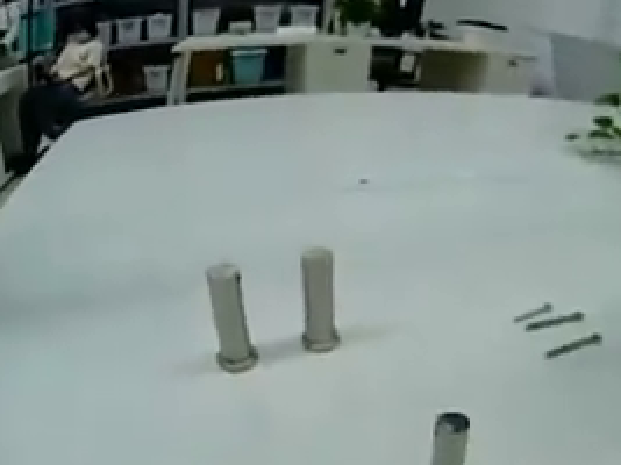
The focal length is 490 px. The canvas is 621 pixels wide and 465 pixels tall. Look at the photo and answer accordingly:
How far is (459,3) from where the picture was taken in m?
4.755

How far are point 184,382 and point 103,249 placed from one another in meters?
0.219

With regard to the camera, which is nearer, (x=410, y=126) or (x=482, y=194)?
(x=482, y=194)

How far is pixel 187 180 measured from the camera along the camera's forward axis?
61.4 cm

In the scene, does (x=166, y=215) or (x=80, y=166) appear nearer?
(x=166, y=215)

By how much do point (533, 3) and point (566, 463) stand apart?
14.089 feet

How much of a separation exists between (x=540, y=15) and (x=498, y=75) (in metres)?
1.034

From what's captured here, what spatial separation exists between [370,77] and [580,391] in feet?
13.265

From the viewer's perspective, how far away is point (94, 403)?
0.904ft

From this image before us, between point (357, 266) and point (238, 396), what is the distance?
0.552ft

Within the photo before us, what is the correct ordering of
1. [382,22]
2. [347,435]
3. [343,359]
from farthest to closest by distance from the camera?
[382,22] > [343,359] > [347,435]

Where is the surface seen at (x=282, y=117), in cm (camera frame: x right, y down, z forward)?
(-6.0, -21.1, 90.6)

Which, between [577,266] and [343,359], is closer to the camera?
[343,359]

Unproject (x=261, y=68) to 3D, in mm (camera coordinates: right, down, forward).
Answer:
(-584, -1654, 4896)

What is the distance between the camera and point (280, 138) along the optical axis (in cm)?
77.2

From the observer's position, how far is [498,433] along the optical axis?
237 mm

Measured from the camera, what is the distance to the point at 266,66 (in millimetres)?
4912

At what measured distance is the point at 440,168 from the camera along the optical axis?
63.3 centimetres

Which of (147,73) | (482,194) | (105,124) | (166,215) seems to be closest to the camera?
(166,215)

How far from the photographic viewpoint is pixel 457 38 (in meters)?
3.713

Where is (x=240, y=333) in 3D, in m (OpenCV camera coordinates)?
(-0.044, 0.059, 0.294)

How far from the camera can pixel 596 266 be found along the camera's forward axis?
1.305 ft

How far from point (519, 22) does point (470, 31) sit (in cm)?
64.4
